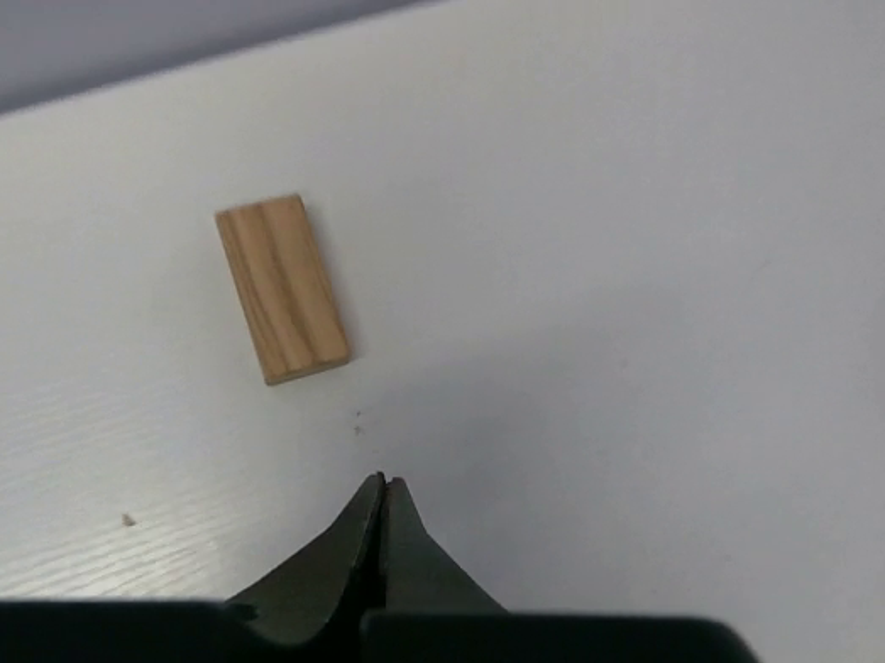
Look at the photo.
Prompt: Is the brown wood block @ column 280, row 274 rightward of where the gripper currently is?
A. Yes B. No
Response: B.

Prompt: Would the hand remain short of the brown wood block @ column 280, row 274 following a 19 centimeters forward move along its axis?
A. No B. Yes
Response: A.

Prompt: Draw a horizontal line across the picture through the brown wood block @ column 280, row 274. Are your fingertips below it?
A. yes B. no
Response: A.

